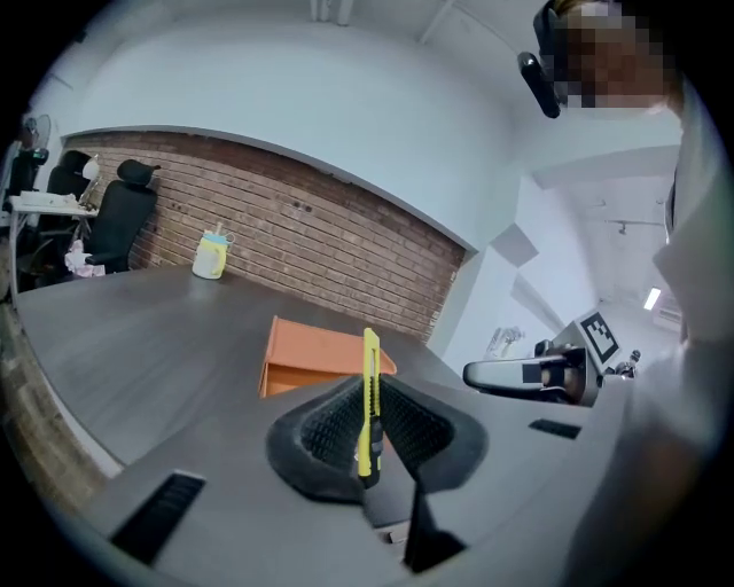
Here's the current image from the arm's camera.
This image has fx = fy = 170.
The camera sees the spot at 336,325 at a depth of 66 cm.
The range from the camera to the spot at 384,202 is 94 cm.
The spot at 500,339 lies at roughly 137 cm from the camera.
From the look of it, the spot at 321,311 is 74 cm from the camera.
The spot at 393,248 and the spot at 273,383 differ in depth, and the closer of them is the spot at 273,383.
Relative to the camera, the spot at 351,220 sits at a depth of 92 cm.
